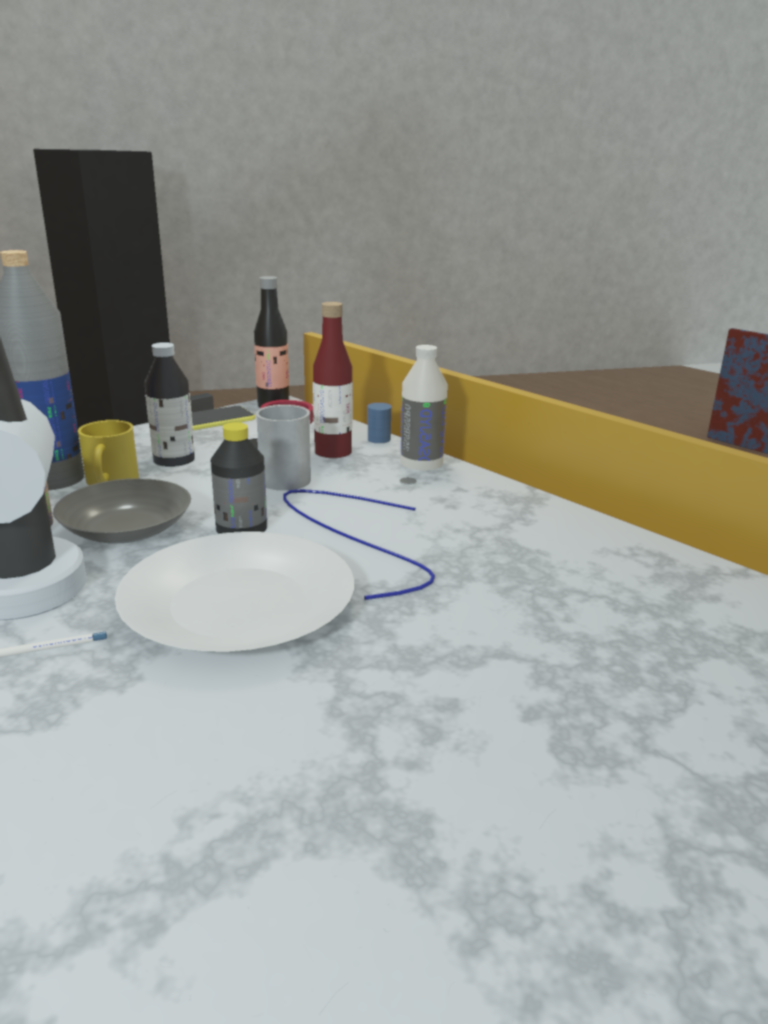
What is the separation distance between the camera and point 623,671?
0.73 meters

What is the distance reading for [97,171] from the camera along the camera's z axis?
3.01 metres

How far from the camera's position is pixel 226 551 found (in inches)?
35.61

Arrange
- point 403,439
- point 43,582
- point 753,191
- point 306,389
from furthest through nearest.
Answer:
point 753,191
point 306,389
point 403,439
point 43,582

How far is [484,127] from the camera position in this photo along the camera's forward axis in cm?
424.7

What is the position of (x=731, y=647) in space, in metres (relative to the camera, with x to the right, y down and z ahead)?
(0.342, 0.133, 0.771)

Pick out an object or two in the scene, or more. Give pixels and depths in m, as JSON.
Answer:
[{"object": "mug", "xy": [108, 451], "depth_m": 1.076}]

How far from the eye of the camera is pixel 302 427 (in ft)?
3.54

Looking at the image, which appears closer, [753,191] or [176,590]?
[176,590]

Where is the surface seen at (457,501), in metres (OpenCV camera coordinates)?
(0.101, -0.014, 1.080)

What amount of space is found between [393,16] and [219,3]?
2.802 feet

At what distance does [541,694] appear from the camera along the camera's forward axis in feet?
2.29

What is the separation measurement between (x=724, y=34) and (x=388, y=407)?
173.41 inches

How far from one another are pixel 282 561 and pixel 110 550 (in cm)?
21.2

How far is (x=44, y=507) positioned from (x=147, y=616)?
0.528ft

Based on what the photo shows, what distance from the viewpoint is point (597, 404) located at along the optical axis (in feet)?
14.22

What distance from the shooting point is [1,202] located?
3.81 metres

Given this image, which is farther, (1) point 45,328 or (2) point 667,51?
(2) point 667,51
